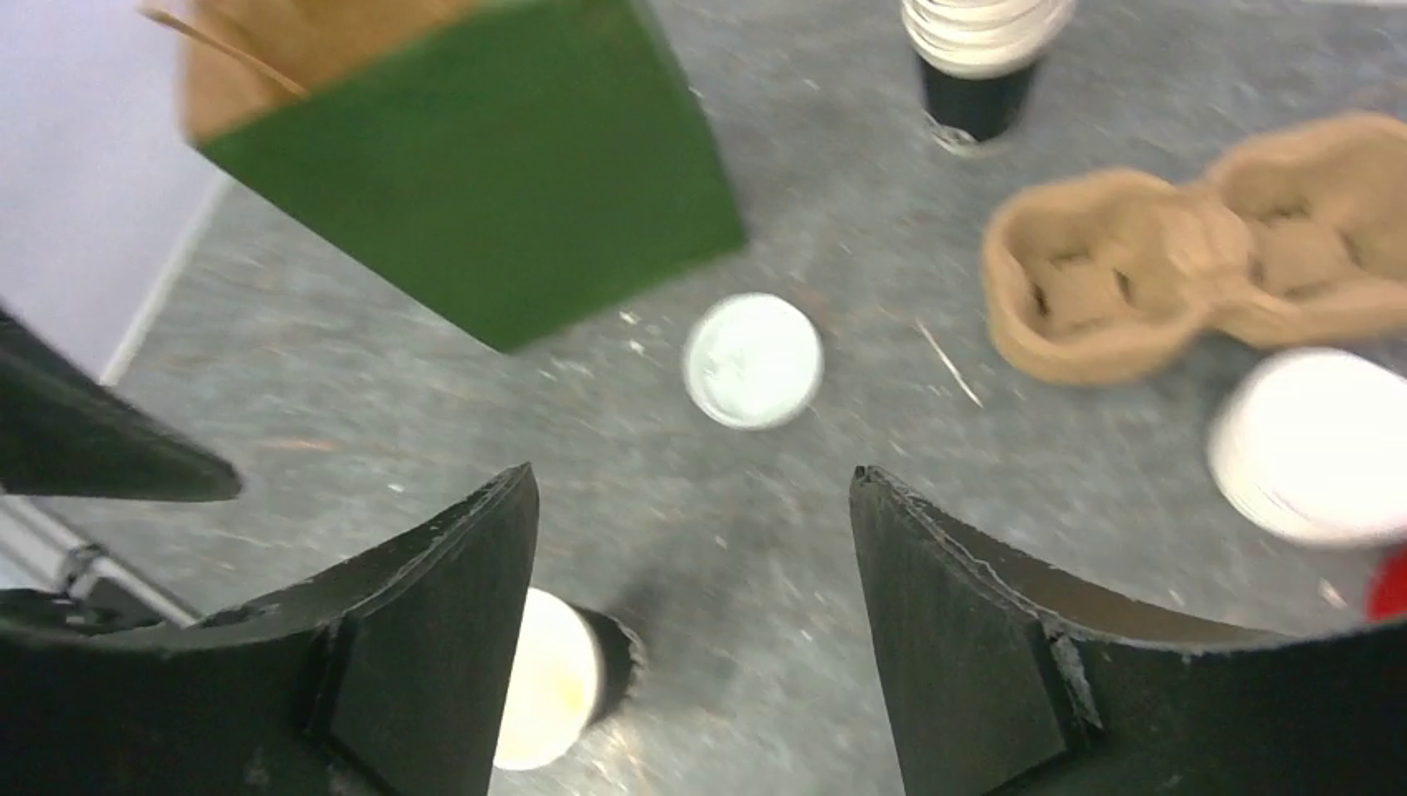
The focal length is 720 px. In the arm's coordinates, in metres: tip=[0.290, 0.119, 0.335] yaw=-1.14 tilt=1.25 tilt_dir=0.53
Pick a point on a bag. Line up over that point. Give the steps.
Bag: at (477, 136)
Spot straight below the gripper: (849, 601)
Offset right in the picture ≈ -0.148 m
Offset up in the picture ≈ 0.213 m
Picture right, in the arm's axes = (cos(yaw), sin(yaw)) = (cos(-1.14), sin(-1.14)) = (0.418, -0.909)
Picture up, in the arm's axes = (-sin(yaw), cos(yaw)) = (0.909, 0.418)
Move = offset right × picture right + offset up × picture up = -0.148 × (0.418, -0.909) + 0.213 × (0.909, 0.418) = (0.132, 0.224) m
New position = tip + move = (0.290, 0.119) + (0.132, 0.224) = (0.422, 0.343) m
Distance to move = √(0.132² + 0.224²) = 0.260 m
Lined up before moving (within 0.02 m)? 0.260 ≥ 0.02, so no
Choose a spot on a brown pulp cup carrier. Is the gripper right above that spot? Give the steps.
Brown pulp cup carrier: at (1135, 261)
Spot straight below the gripper: (849, 601)
Offset right in the picture ≈ 0.179 m
Offset up in the picture ≈ 0.180 m
Picture right, in the arm's axes = (cos(yaw), sin(yaw)) = (cos(-1.14), sin(-1.14)) = (0.418, -0.909)
Picture up, in the arm's axes = (-sin(yaw), cos(yaw)) = (0.909, 0.418)
Move = offset right × picture right + offset up × picture up = 0.179 × (0.418, -0.909) + 0.180 × (0.909, 0.418) = (0.238, -0.087) m
New position = tip + move = (0.290, 0.119) + (0.238, -0.087) = (0.528, 0.032) m
Distance to move = √(0.238² + (-0.087)²) = 0.253 m
Lined up (within 0.02 m)? 0.253 ≥ 0.02, so no
